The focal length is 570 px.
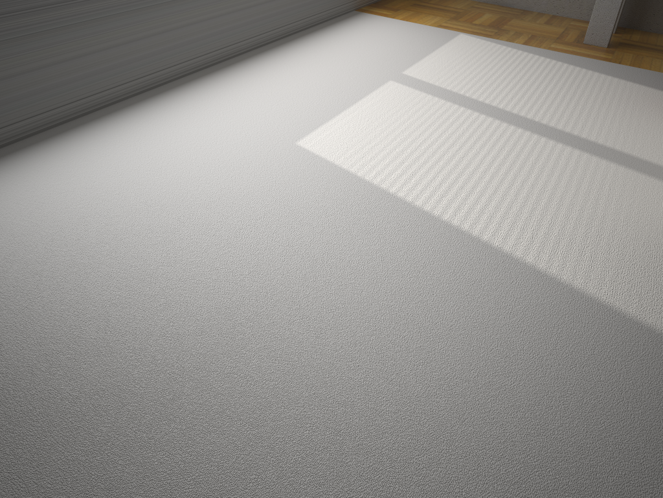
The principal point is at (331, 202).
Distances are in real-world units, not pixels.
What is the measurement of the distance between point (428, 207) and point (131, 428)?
1.51 meters

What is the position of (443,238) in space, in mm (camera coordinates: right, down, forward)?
(453, 142, 2319)

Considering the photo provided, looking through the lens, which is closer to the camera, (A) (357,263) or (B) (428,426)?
(B) (428,426)

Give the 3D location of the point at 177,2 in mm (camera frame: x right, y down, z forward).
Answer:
(-921, -1197, 3415)

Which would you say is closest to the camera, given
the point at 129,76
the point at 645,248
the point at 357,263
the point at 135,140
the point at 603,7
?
the point at 357,263

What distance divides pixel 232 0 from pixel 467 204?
7.48 ft

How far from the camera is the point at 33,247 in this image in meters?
2.09

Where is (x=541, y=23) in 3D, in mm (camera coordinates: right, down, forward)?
(2046, -1745, 5573)

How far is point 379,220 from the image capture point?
7.88ft

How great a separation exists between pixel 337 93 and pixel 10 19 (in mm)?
1822

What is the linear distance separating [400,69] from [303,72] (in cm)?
71

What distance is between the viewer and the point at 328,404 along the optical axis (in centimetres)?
159

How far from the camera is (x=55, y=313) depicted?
181 cm

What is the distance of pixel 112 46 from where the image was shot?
122 inches

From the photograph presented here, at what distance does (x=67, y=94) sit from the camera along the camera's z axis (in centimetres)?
294

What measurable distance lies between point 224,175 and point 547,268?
144 cm

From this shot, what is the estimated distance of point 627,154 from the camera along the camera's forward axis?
3134 millimetres

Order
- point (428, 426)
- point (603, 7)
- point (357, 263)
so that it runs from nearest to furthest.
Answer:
1. point (428, 426)
2. point (357, 263)
3. point (603, 7)

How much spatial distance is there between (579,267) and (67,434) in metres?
1.83

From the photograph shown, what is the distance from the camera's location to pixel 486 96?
3.74 metres

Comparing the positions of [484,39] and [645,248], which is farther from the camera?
[484,39]

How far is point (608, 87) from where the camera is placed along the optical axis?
406 centimetres

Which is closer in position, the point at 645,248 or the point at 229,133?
the point at 645,248
